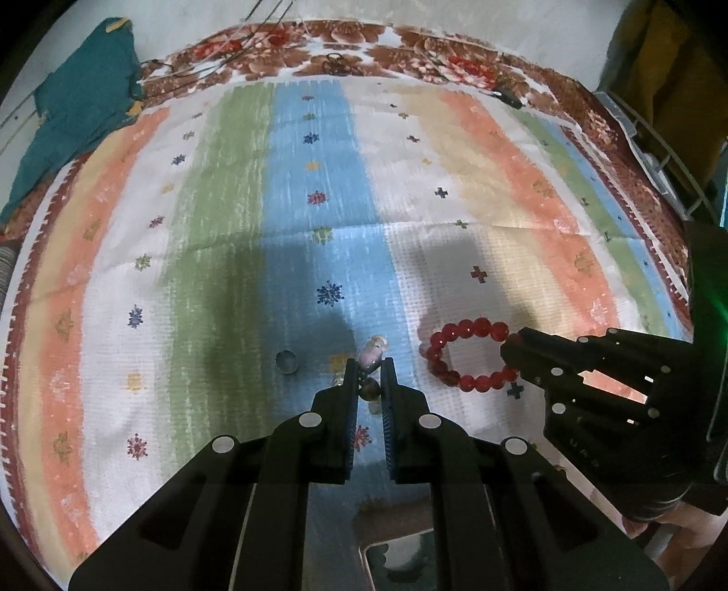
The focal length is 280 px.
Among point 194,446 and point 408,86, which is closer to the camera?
point 194,446

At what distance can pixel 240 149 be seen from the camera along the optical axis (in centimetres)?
29.7

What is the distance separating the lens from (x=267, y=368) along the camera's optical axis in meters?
0.197

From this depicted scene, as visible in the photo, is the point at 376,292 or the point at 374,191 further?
the point at 374,191

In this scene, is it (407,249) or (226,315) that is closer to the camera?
(226,315)

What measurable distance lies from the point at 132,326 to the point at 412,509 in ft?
0.924

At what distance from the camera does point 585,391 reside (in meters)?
0.099

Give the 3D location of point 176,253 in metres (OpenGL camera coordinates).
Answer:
(-0.187, 0.045, -0.223)

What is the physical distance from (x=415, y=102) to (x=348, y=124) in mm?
164

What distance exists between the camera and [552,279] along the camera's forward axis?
27.2cm

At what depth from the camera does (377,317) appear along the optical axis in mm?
227

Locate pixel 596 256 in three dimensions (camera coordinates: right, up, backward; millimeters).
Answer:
(338, 65, -312)

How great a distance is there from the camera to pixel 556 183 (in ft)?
1.223

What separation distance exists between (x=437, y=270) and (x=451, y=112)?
1.183ft

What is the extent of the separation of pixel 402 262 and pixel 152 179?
34.0 centimetres

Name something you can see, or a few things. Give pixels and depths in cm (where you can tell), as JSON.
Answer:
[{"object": "floral-bordered bed", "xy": [409, 49]}, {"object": "small dark bead", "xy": [286, 361], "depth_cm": 20.3}, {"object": "striped pastel cloth", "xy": [318, 181], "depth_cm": 28.5}, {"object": "teal garment", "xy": [82, 108]}]

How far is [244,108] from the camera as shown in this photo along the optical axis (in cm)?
34.1

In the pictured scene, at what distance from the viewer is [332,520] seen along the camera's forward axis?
0.153m
